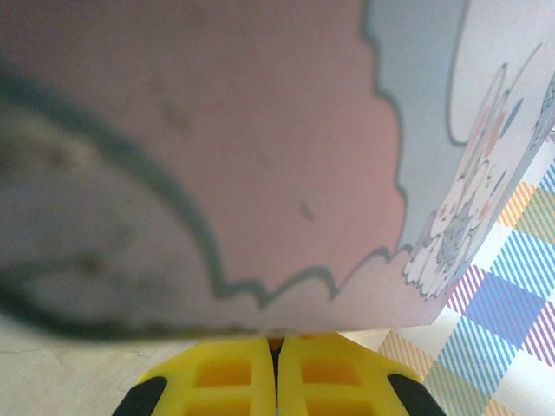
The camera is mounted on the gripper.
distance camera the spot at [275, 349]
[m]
0.073 m.

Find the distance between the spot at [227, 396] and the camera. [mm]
57 mm.

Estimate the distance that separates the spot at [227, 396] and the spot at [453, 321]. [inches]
24.9 in.

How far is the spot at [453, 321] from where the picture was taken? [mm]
578 mm.

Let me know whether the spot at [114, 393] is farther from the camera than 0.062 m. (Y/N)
Y.

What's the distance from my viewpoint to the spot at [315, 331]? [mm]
79 mm.

